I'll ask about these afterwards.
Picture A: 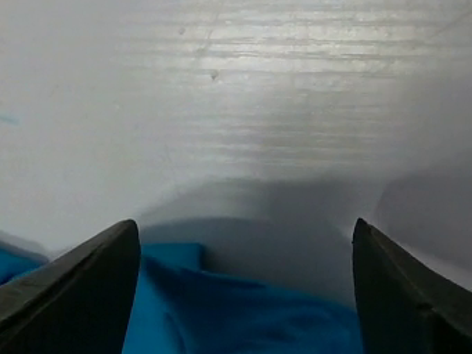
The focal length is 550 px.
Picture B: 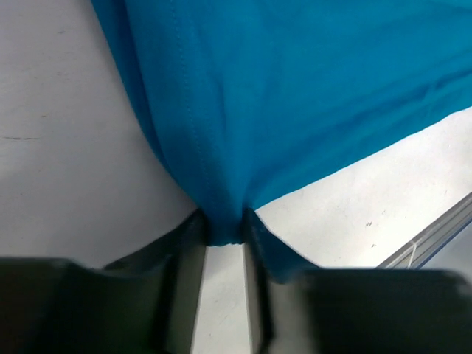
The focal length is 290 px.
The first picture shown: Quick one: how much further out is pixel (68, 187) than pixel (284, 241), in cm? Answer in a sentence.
How much farther pixel (68, 187) is than pixel (284, 241) from the camera: 4.3 centimetres.

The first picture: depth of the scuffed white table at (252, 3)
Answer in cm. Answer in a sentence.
The scuffed white table at (252, 3) is at a depth of 15.4 centimetres.

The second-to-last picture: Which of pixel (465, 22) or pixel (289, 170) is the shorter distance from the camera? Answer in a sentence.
Measured from the camera, the closer of pixel (465, 22) and pixel (289, 170) is pixel (465, 22).

